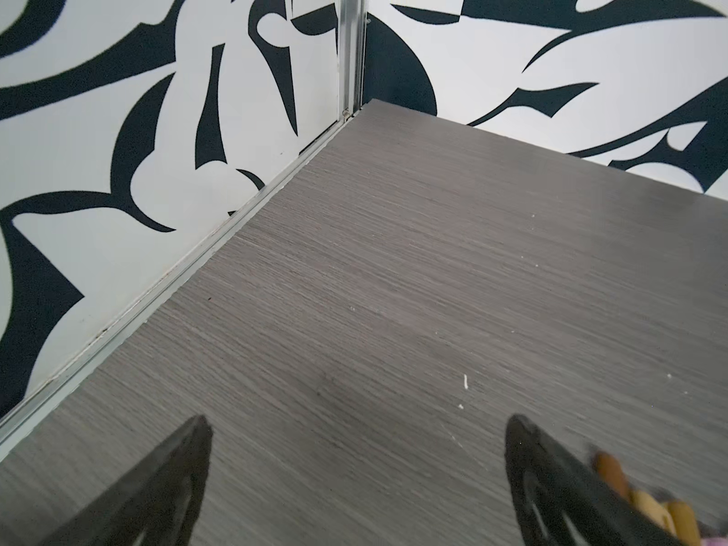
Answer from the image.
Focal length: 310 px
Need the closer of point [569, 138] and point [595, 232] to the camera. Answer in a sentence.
Checking point [569, 138] against point [595, 232], the one with less depth is point [595, 232].
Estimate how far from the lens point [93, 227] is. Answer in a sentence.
Point [93, 227] appears at a camera distance of 24.9 cm.
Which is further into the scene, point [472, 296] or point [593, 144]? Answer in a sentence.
As for point [472, 296] and point [593, 144], the farther away is point [593, 144].
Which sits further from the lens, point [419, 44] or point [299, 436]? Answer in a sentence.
Between point [299, 436] and point [419, 44], the object deeper in the scene is point [419, 44].
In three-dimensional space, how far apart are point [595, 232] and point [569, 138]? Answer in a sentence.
Point [569, 138] lies at a distance from point [595, 232] of about 19.2 cm.
